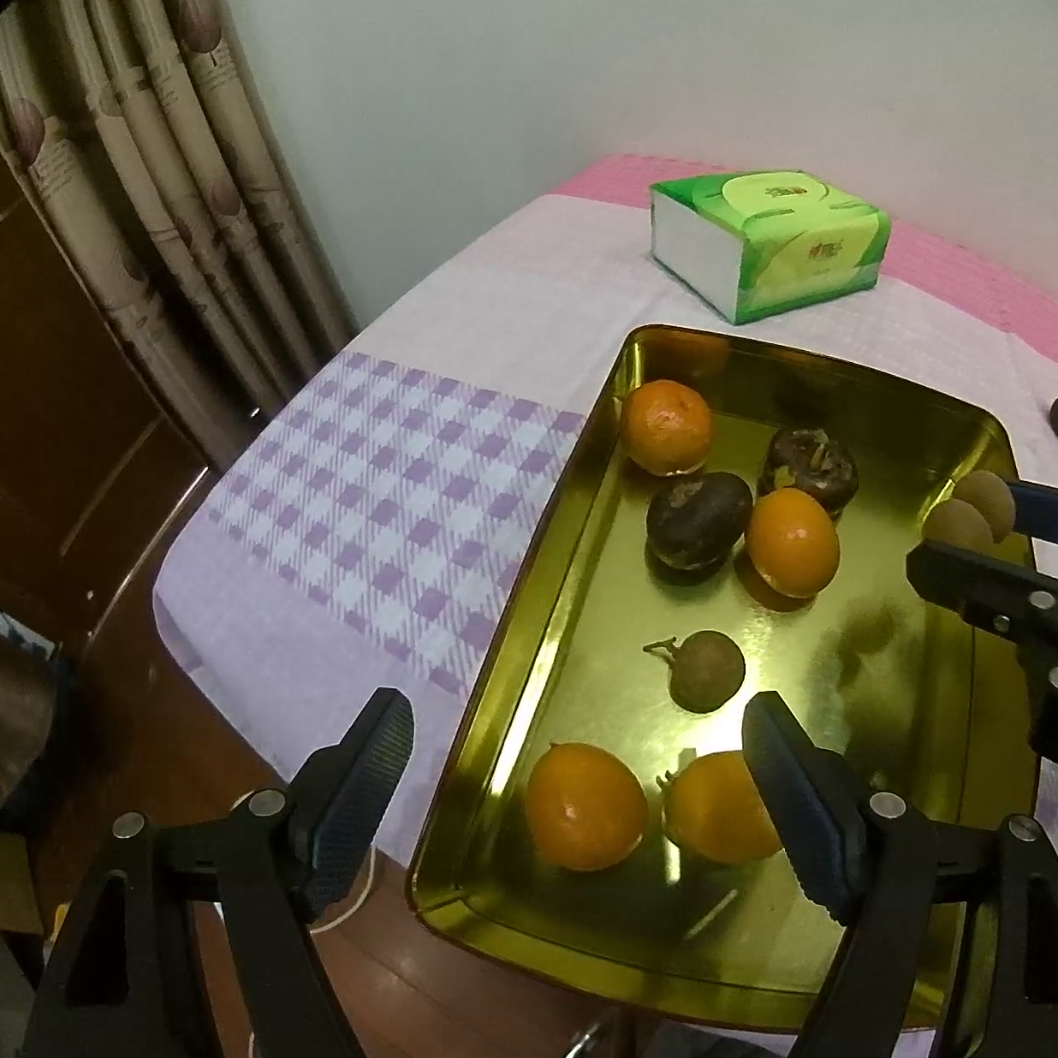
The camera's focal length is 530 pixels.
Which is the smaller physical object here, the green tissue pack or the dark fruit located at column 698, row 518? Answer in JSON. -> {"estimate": "dark fruit"}
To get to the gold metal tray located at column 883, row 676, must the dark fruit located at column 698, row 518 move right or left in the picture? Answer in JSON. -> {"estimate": "right"}
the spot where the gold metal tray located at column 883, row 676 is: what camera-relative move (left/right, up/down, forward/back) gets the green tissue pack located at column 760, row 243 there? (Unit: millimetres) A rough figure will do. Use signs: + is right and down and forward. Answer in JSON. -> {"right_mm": 21, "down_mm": 213, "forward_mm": -59}
